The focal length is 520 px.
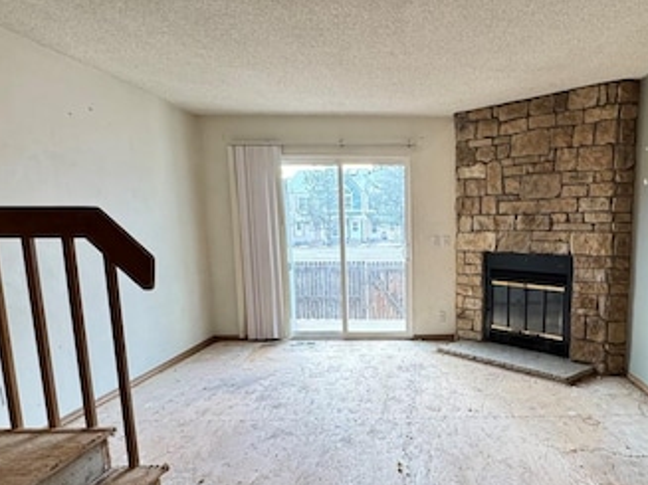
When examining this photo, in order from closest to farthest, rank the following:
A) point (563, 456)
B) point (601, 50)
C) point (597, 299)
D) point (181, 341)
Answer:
1. point (563, 456)
2. point (601, 50)
3. point (597, 299)
4. point (181, 341)

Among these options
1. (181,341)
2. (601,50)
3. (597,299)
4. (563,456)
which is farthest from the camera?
(181,341)

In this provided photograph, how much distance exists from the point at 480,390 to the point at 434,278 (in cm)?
184

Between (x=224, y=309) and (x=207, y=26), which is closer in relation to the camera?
(x=207, y=26)

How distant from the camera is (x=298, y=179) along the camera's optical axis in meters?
5.67

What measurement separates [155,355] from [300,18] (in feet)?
9.95

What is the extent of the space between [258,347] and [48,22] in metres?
3.17

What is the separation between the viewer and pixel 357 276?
5587mm

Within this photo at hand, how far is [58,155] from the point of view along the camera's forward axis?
371 centimetres

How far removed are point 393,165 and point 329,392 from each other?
8.32ft

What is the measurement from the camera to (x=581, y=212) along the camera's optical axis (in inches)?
155

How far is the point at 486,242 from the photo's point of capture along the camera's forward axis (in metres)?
4.81

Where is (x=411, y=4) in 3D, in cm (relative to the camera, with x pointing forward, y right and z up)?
(258, 44, 111)

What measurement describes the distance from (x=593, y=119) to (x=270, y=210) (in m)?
3.18

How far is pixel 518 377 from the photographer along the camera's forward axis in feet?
12.8

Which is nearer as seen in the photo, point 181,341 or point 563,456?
point 563,456

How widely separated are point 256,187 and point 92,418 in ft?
11.4

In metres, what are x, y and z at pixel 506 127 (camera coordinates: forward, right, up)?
(4.59, 1.66, 1.03)

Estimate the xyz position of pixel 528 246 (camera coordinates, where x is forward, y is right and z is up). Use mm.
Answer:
(4414, 1840, -31)

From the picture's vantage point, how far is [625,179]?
369 centimetres

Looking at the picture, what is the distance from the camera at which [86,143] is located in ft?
13.1

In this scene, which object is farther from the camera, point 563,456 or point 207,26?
point 207,26

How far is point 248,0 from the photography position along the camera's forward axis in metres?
2.71
